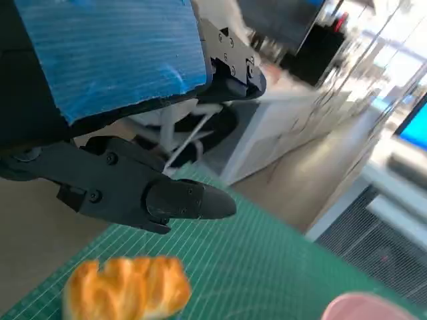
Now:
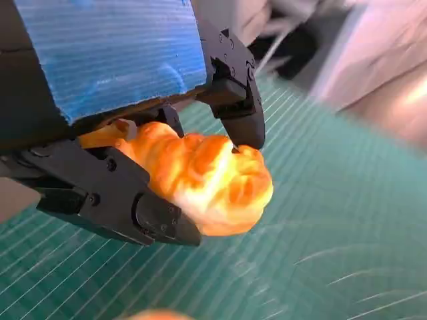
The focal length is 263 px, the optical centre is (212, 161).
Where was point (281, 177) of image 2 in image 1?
[206, 252]
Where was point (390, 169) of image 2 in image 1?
[277, 242]
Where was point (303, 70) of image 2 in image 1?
[224, 142]
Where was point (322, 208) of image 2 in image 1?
[232, 275]
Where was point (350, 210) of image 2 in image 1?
[250, 276]
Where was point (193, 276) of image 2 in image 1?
out of view
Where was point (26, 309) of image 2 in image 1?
out of view
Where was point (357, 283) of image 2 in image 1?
out of view
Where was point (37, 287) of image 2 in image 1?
out of view
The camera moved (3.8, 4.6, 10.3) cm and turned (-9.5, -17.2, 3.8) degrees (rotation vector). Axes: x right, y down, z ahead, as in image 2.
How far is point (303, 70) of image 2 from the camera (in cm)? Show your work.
In image 1: (224, 142)
Lens distortion: small
With the camera's turn undone = (224, 142) rotated by (9.5, 17.2, -3.8) degrees = (305, 91)
Parallax in y = 91 - 70 = 21 px
Pixels from centre = 91 - 161 = -70 px
Depth = (focal length * move down - pixels from centre * move ahead) / parallax = (263 * 4.6 - (-70) * 10.3) / 21 = (1209.8 - (-721)) / 21 = 1930.8 / 21 = 91.9 cm
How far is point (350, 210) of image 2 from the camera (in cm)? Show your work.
In image 1: (250, 276)
Lens distortion: small
With the camera's turn undone = (250, 276) rotated by (9.5, 17.2, -3.8) degrees = (339, 230)
Parallax in y = 230 - 210 = 20 px
Pixels from centre = 230 - 161 = 69 px
Depth = (focal length * move down - pixels from centre * move ahead) / parallax = (263 * 4.6 - 69 * 10.3) / 20 = (1209.8 - 710.7) / 20 = 499.1 / 20 = 25.0 cm
